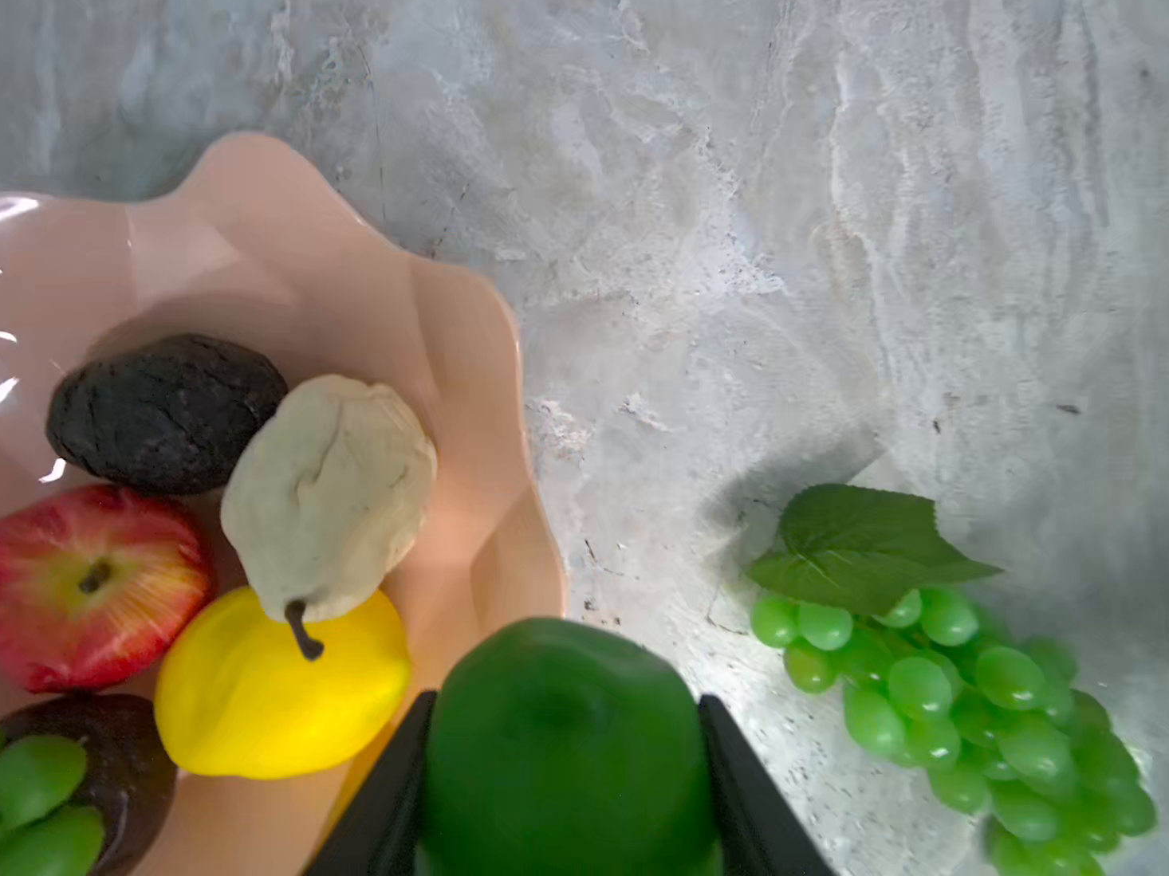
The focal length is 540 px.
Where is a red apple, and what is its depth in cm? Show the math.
Location: (84, 585)
Endpoints: (47, 498), (126, 679)
Span in pixels = √((126 − 47)² + (679 − 498)²) = 197 px
Real span ≈ 6.0 cm
Depth = focal length × real span / span in pixels = 540 × 6.0 / 197 = 16.4 cm
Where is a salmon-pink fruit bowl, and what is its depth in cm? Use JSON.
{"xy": [249, 260], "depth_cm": 20.9}
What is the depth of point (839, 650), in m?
0.196
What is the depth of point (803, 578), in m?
0.202
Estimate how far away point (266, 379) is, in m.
0.196
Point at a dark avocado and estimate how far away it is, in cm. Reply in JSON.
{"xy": [159, 412], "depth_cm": 17.8}
